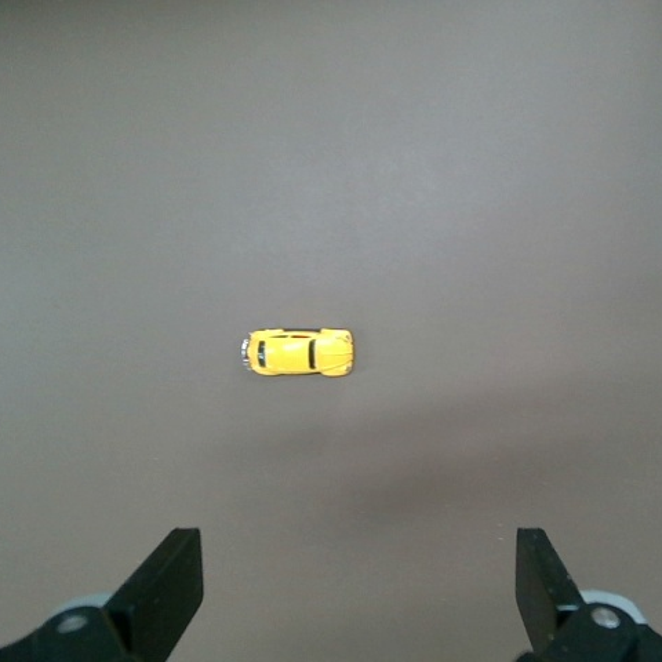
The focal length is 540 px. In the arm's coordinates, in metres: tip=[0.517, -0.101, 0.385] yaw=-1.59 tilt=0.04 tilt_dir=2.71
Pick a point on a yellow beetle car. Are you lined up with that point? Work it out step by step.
Yellow beetle car: at (272, 352)
Going straight down, the gripper lands at: (390, 351)
Error right in the image ≈ -0.114 m
Error up in the image ≈ 0.006 m
Image right, in the arm's axes = (cos(yaw), sin(yaw)) = (cos(-1.59), sin(-1.59)) = (-0.019, -1.000)
Image up, in the arm's axes = (-sin(yaw), cos(yaw)) = (1.000, -0.019)
Move = error right × image right + error up × image up = -0.114 × (-0.019, -1.000) + 0.006 × (1.000, -0.019) = (0.008, 0.114) m
Goal = tip + move = (0.517, -0.101) + (0.008, 0.114) = (0.525, 0.013) m
Length of the move = √(0.008² + 0.114²) = 0.114 m
Lined up (within 0.02 m)? 0.114 ≥ 0.02, so no
